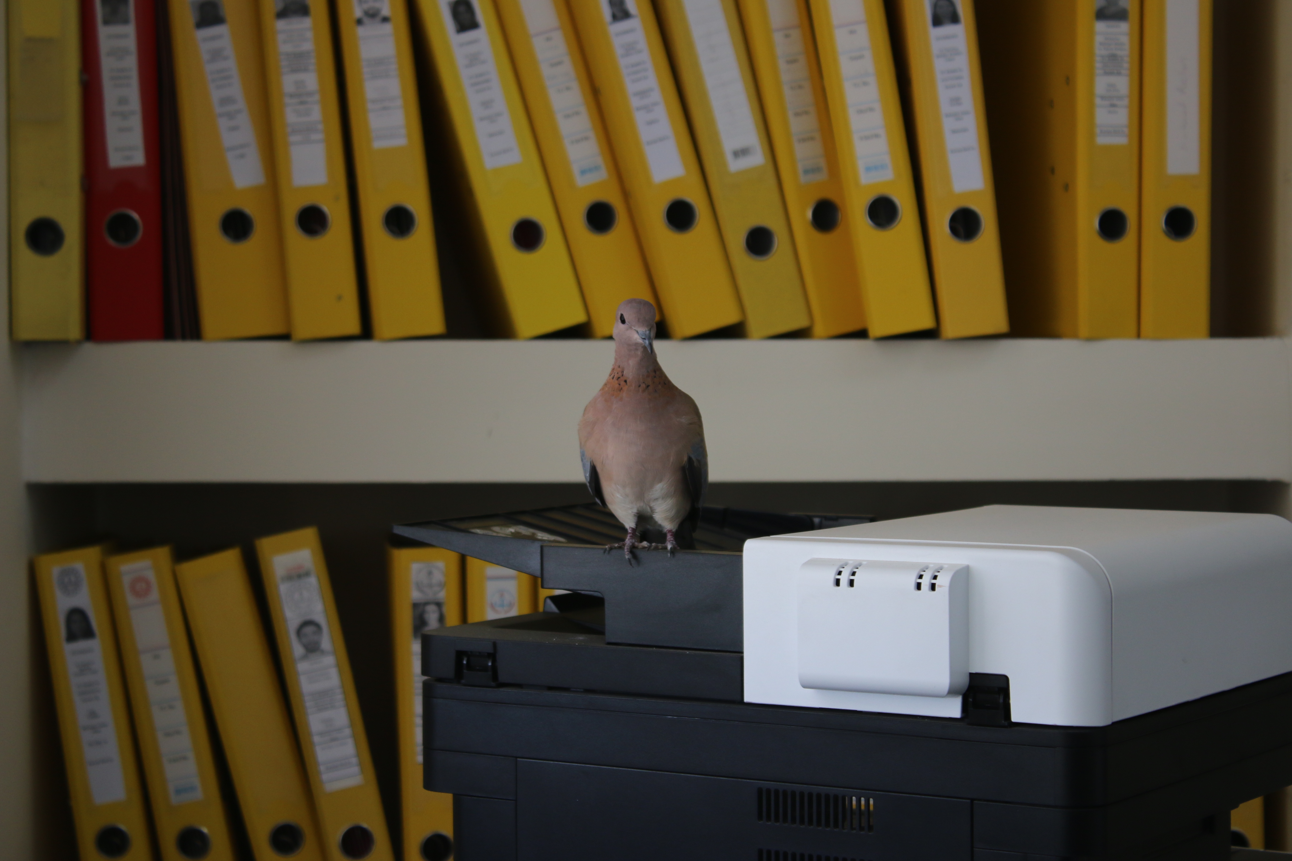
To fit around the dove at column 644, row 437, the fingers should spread 0.08 meters.
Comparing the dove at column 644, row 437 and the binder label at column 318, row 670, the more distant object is the binder label.
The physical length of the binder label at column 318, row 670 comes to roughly 0.20 meters.
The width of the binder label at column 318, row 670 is 0.03 meters.
